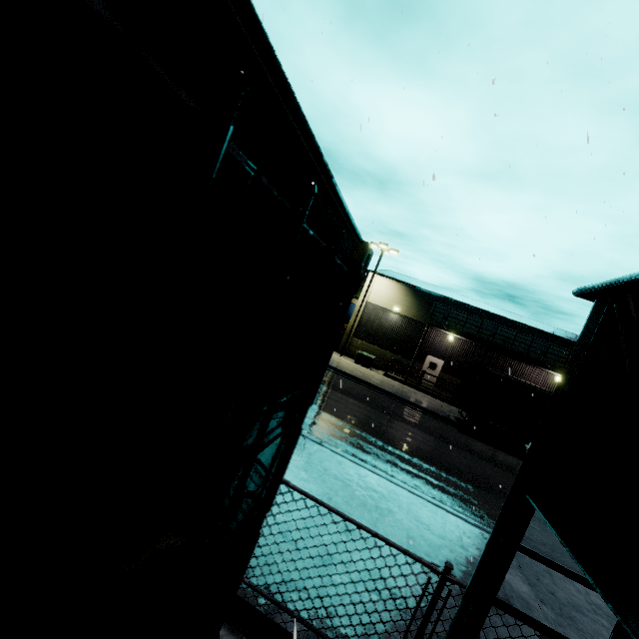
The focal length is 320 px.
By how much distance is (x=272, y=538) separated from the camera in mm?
4965

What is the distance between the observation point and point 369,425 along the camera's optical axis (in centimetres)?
1290

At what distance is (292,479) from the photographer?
6.70 meters

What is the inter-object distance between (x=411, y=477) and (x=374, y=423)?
3.78m

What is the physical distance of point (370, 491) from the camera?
7445 millimetres

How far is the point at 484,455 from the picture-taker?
1506 centimetres

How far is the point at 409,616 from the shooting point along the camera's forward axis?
455cm

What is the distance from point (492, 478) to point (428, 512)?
656cm

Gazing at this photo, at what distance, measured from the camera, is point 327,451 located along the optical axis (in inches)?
339

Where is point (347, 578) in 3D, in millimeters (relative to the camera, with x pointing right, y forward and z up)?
(425, 4777, -3874)

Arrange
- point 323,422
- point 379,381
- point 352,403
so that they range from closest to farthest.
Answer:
point 323,422 → point 352,403 → point 379,381

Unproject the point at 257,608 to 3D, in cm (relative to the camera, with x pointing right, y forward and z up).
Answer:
(-75, 384, -347)

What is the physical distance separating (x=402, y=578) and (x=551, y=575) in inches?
169

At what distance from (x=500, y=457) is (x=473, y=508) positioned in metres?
8.88

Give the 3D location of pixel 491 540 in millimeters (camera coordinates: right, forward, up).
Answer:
(930, 1726, -1194)

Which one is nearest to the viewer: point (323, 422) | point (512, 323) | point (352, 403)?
point (323, 422)

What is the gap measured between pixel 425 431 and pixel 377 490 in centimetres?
851

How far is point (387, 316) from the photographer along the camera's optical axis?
28297 millimetres

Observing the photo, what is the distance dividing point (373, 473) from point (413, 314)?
68.9ft

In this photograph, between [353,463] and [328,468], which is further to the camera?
[353,463]

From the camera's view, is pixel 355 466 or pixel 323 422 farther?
pixel 323 422

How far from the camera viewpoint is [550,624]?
215 inches

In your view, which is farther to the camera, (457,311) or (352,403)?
(457,311)
